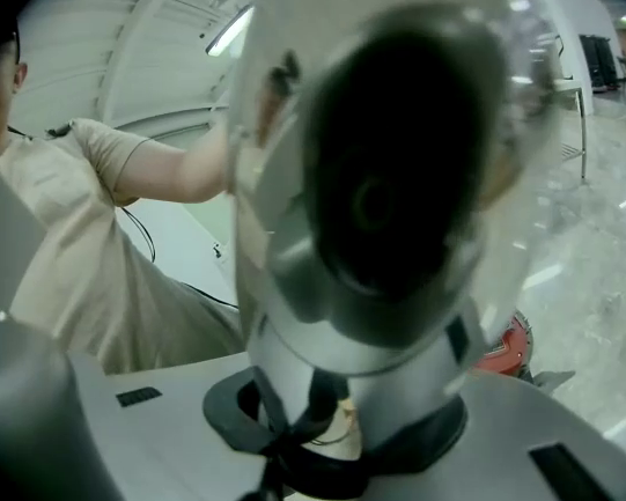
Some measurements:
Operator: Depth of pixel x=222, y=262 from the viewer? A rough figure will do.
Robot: 171 cm.
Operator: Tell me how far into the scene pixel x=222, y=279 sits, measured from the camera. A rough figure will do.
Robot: 175 cm.
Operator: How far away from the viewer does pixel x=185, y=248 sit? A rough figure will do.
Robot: 153 cm.
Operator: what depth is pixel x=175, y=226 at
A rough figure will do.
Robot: 149 cm.
